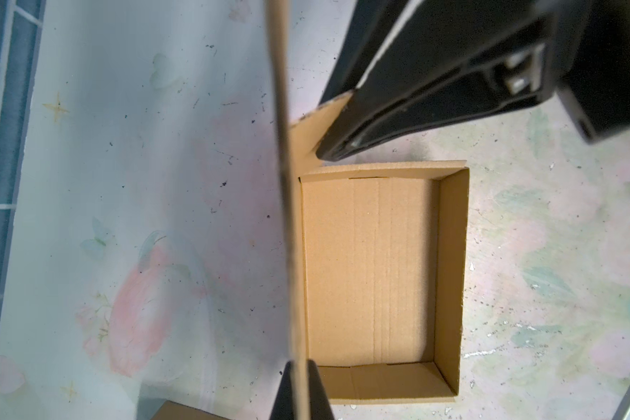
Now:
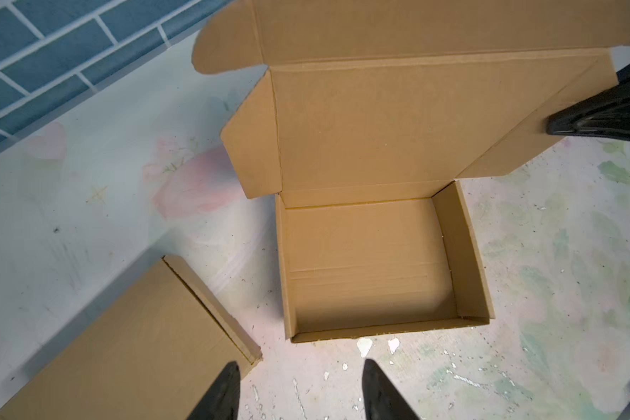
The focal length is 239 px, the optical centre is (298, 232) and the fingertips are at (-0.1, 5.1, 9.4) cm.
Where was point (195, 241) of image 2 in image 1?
[166, 381]
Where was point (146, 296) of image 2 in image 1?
out of view
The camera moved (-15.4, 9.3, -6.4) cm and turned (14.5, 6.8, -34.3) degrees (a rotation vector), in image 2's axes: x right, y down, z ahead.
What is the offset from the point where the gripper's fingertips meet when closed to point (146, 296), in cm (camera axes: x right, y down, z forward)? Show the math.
In image 1: out of view, so can't triangulate
Depth ~ 24.5 cm
Right of the camera ~ -15.6 cm
Down from the camera ~ 6.1 cm
From the fingertips = (right, down, depth) - fingertips = (-15.6, 6.1, 24.5) - (-0.1, 5.1, 9.4) = (-15.5, 1.0, 15.1) cm
Between the fingers? no
